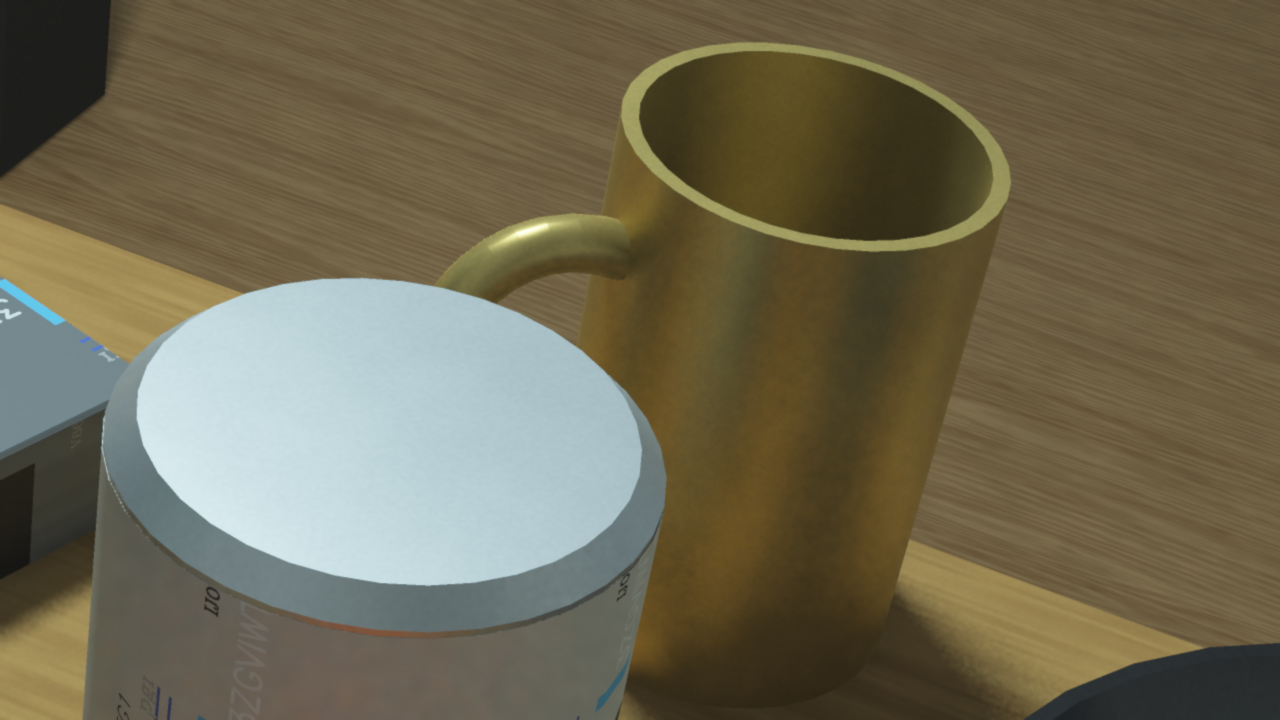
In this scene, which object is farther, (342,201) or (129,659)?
(342,201)

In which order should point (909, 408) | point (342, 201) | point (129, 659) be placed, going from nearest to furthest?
point (129, 659), point (909, 408), point (342, 201)

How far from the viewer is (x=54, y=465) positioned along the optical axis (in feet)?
1.57

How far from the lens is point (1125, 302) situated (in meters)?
2.25

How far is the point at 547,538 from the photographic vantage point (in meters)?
0.34

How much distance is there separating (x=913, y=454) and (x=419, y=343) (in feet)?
0.42

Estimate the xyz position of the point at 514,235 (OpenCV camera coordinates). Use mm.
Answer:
(-20, -20, 445)

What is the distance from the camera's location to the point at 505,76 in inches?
93.90

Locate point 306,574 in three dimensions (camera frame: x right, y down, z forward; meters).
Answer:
(-0.040, 0.026, 0.329)

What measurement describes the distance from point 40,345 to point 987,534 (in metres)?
1.51

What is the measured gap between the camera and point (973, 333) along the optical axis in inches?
85.54

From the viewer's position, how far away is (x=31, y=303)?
502mm

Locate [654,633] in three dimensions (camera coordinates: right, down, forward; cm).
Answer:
(0.3, 4.8, 48.1)

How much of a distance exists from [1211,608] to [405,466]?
164.9 cm

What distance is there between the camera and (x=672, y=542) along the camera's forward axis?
469 mm

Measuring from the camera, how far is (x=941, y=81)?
8.253 ft

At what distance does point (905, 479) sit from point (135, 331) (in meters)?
0.17

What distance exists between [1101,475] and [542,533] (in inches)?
68.44

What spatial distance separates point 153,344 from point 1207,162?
7.201ft

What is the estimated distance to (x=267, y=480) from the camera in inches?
13.43

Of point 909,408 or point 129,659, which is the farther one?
point 909,408

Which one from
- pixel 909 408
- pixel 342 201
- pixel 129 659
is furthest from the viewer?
pixel 342 201
